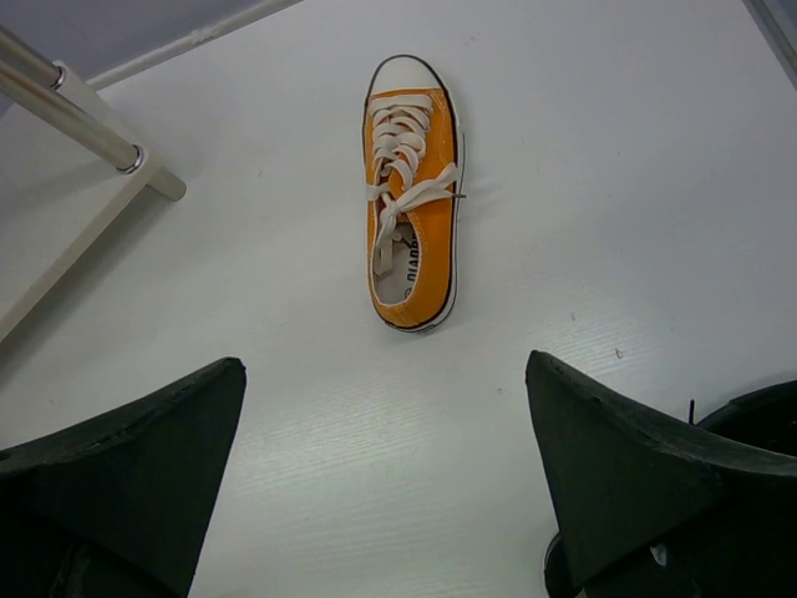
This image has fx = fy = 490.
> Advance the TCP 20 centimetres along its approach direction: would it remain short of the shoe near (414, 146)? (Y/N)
Y
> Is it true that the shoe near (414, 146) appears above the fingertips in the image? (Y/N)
Y.
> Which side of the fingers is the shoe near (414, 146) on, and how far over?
Close to 1.7 centimetres right.
